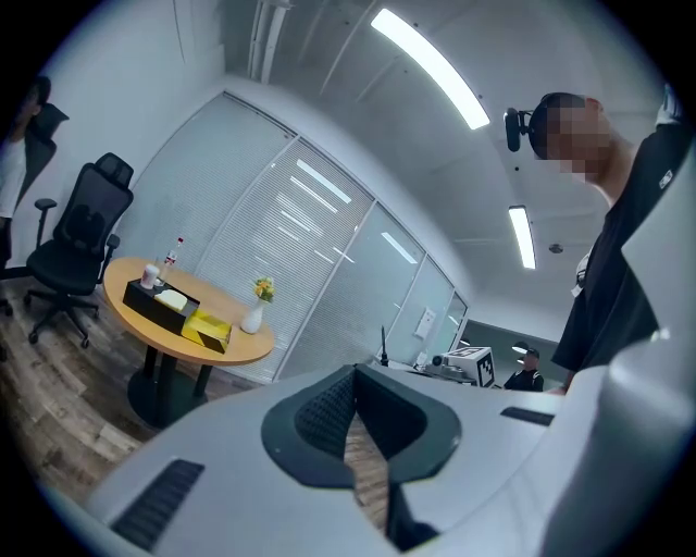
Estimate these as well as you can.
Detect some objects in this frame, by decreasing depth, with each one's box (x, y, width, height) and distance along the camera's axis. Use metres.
white vase: [240, 298, 29, 36], 0.785 m
yellow box: [181, 309, 51, 45], 0.532 m

